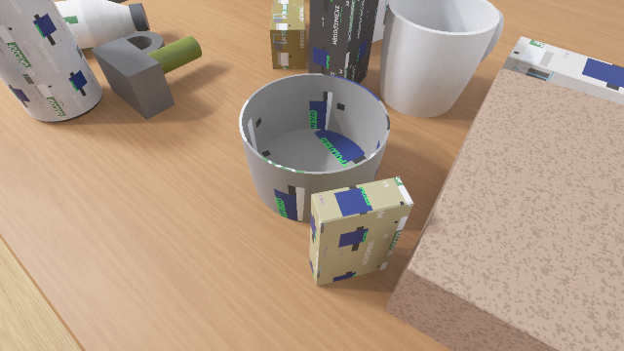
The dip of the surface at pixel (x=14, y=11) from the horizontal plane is 90 deg.
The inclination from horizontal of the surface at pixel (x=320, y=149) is 0 deg.
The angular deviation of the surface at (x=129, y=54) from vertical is 90 deg.
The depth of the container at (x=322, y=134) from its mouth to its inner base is 2 inches.
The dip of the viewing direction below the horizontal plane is 50 deg.
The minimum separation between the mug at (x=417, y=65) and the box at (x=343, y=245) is 6 inches.
